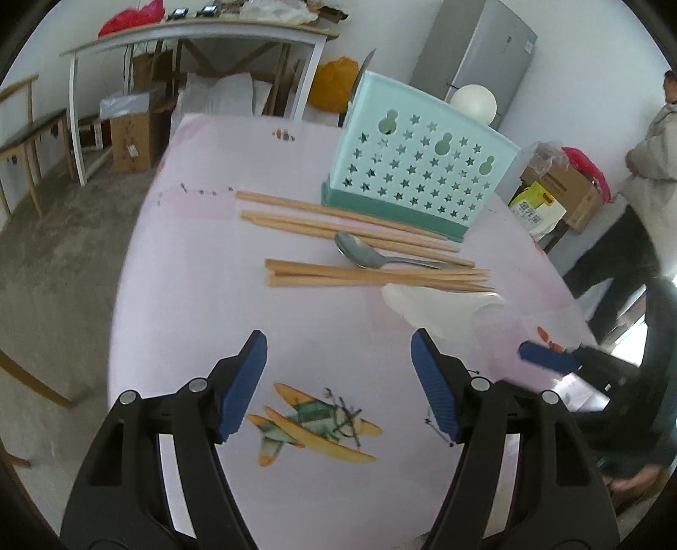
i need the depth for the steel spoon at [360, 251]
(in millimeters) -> 208 mm
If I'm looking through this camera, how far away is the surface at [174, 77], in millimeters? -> 1205 mm
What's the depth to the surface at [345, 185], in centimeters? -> 24.9 cm
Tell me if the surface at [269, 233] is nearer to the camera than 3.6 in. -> No
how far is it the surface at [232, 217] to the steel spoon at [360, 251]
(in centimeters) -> 11.5 cm
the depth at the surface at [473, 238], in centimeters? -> 33.0 cm
